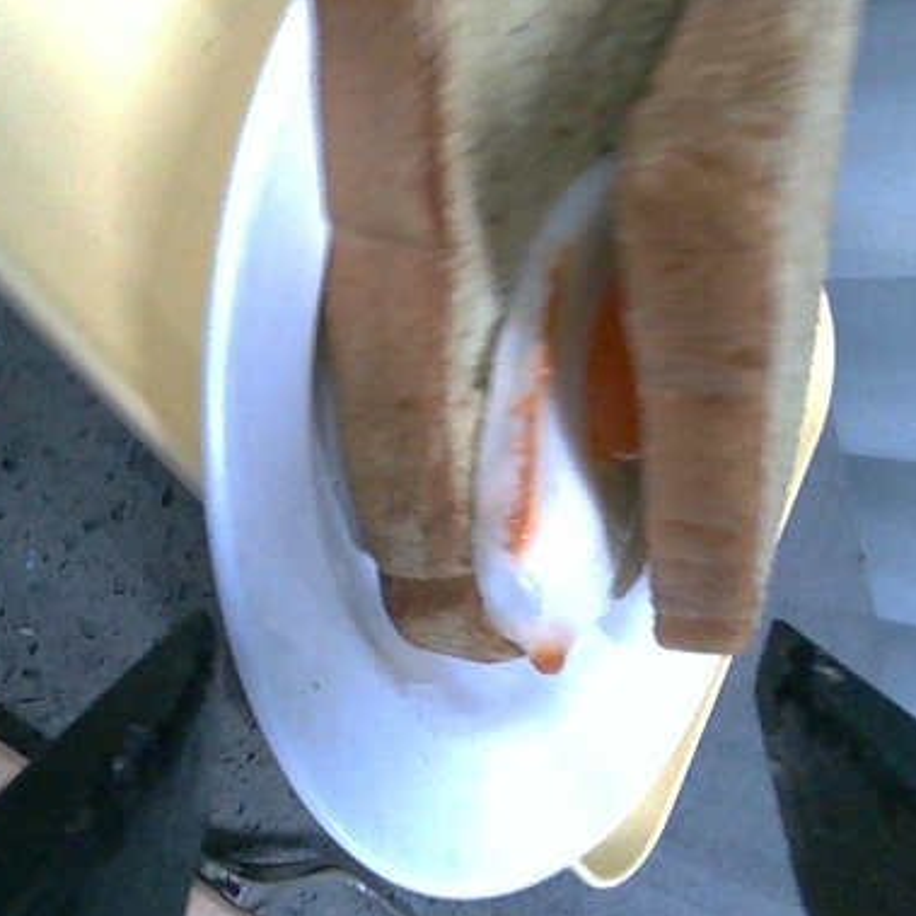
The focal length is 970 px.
The distance separating the egg at column 557, row 523 from the fingertips is 6 centimeters.
